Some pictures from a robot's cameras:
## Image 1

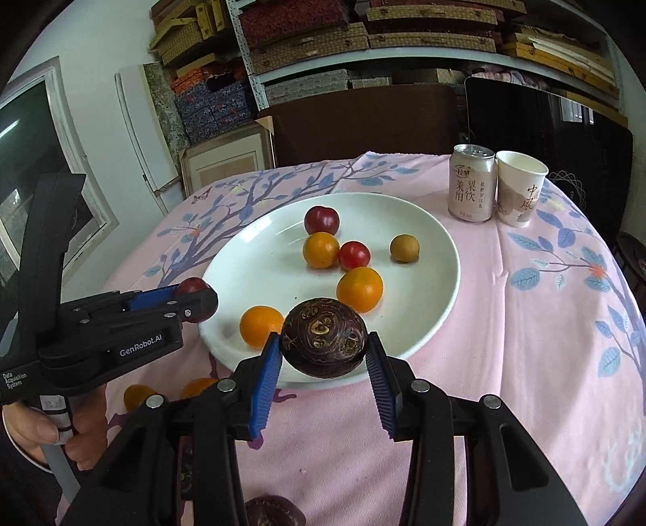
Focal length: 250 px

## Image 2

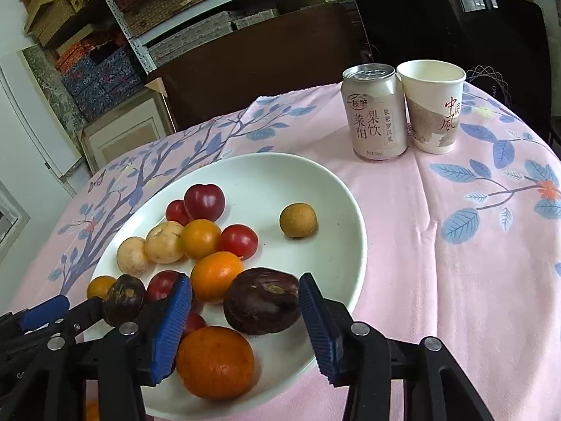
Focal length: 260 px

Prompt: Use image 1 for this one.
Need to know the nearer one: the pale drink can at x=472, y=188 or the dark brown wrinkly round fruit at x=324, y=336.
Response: dark brown wrinkly round fruit

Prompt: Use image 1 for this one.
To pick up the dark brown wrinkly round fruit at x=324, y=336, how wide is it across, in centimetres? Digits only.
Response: 3.9

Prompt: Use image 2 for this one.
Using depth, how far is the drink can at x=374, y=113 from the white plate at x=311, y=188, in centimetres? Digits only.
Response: 9.5

